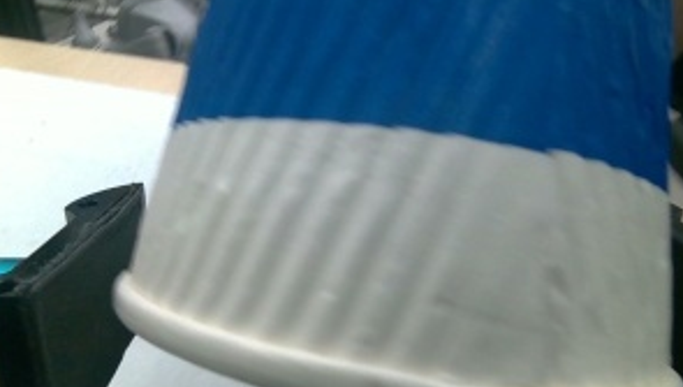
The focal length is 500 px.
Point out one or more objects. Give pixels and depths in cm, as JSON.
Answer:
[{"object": "cup", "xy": [417, 214], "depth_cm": 5.3}]

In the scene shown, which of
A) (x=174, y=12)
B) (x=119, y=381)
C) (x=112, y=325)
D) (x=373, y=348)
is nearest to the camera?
(x=373, y=348)

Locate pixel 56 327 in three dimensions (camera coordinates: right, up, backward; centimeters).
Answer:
(-4.1, -1.9, -6.9)

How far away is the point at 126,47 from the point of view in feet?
5.979

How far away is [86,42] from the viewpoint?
196.5cm

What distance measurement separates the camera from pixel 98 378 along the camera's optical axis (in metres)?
0.077

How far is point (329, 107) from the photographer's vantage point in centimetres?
5.6

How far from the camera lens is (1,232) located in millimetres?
282

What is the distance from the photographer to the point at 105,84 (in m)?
0.456

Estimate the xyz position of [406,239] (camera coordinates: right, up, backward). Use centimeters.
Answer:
(0.7, -0.5, -5.3)

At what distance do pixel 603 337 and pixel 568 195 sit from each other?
1.6 centimetres

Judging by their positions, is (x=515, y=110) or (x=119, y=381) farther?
(x=119, y=381)

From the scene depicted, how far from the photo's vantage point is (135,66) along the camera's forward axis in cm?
51.1

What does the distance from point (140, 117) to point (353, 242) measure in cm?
40.2

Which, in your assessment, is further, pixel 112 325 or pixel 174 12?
pixel 174 12

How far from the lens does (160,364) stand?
223mm

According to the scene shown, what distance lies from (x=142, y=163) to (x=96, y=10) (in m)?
2.491
